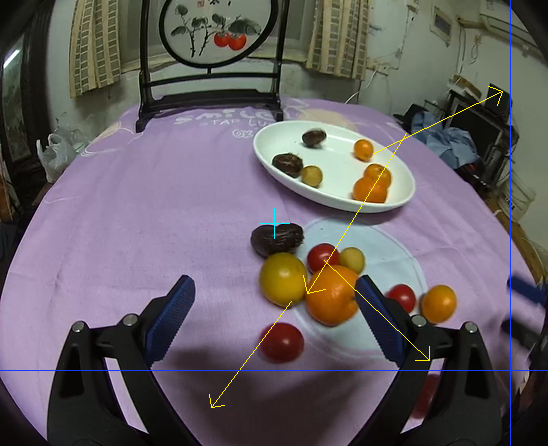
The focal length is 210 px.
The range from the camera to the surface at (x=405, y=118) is 1.022 m.
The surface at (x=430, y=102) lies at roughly 1.062 m from the camera.
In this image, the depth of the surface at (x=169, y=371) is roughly 0.107 m.
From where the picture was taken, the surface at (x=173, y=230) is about 0.200 m away.
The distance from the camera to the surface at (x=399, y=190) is 0.279 m.
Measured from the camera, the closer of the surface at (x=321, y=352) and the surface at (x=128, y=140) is the surface at (x=321, y=352).
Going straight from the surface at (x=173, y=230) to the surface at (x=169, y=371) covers 0.137 m.
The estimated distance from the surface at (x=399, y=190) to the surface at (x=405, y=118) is 1.133 m.
